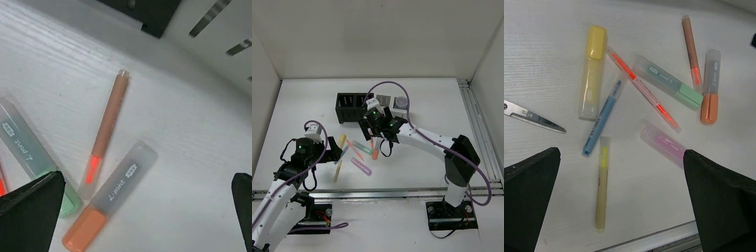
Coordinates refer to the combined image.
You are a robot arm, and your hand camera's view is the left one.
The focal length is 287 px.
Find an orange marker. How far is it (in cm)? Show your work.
Position in the image: (109, 198)
Edge pixels: (69, 250), (149, 146)
Size in the image = √((149 − 69)² + (250 − 146)²) = 131 px
Real size ≈ 11.6 cm
Depth = focal length × real size ÷ size in the image = 287 × 11.6 ÷ 131 = 25.4 cm
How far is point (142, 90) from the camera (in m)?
0.264
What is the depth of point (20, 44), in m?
0.248
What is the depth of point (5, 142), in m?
0.244
